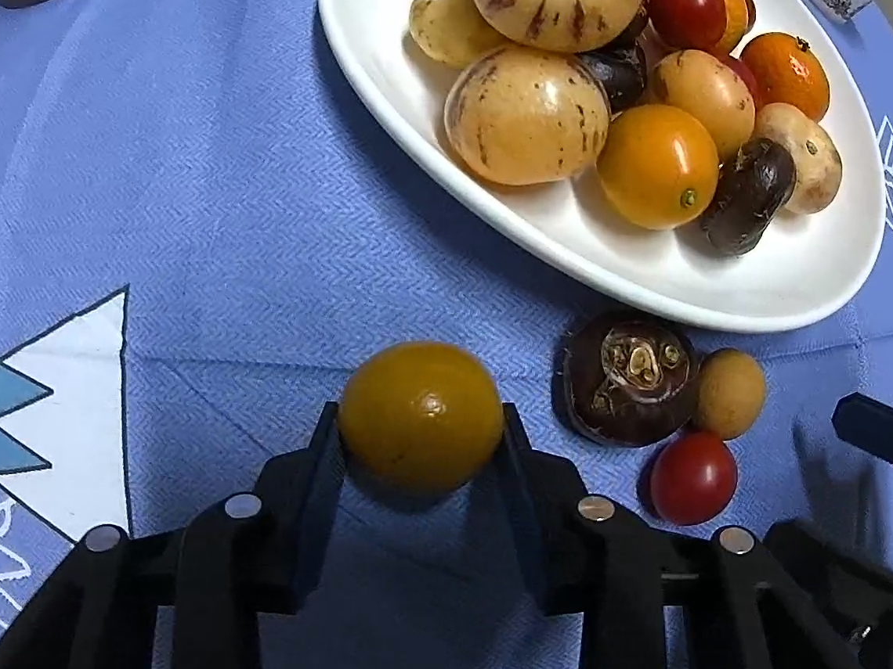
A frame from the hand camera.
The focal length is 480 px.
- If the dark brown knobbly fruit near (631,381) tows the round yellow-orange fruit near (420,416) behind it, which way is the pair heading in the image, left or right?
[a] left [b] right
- [b]
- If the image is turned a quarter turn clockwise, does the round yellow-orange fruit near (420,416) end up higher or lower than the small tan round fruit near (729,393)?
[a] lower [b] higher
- [b]
